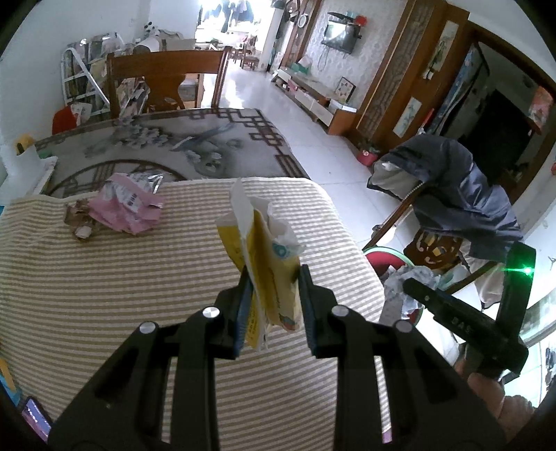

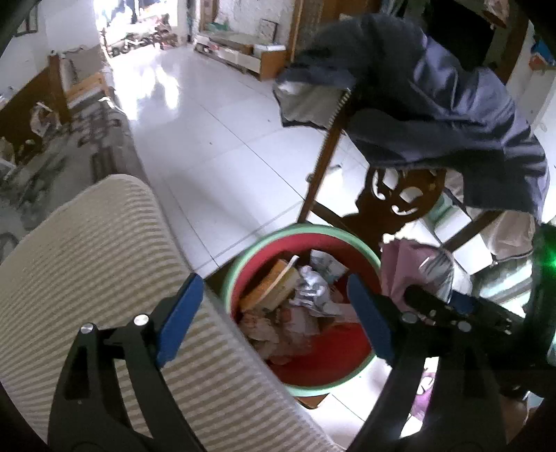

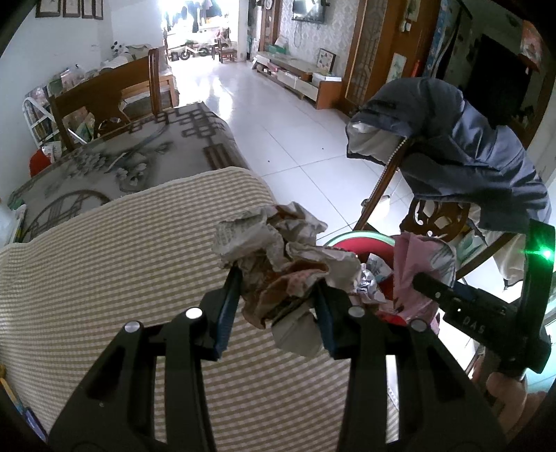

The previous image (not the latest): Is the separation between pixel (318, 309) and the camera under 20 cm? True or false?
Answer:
false
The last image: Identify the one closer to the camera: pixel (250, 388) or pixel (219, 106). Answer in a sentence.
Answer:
Between pixel (250, 388) and pixel (219, 106), the one that comes first in depth is pixel (250, 388).
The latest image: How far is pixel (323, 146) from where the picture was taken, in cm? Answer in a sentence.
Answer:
In camera coordinates, pixel (323, 146) has a depth of 176.3 cm.
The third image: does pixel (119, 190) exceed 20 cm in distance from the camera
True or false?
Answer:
true
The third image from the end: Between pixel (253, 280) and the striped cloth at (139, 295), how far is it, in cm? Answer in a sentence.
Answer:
Pixel (253, 280) lies at a distance from the striped cloth at (139, 295) of about 22.3 cm.
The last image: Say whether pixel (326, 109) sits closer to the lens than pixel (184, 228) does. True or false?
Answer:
false
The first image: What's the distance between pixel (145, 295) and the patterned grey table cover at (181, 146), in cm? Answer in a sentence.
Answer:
As the crow flies, pixel (145, 295) to the patterned grey table cover at (181, 146) is 34.8 cm.
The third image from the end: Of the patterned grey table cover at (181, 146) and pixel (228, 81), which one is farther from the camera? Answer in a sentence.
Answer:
Of the pair pixel (228, 81) and the patterned grey table cover at (181, 146), the one farther out is pixel (228, 81).
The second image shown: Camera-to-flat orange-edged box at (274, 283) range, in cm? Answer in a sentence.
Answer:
Measured from the camera, the flat orange-edged box at (274, 283) is 34.5 cm away.
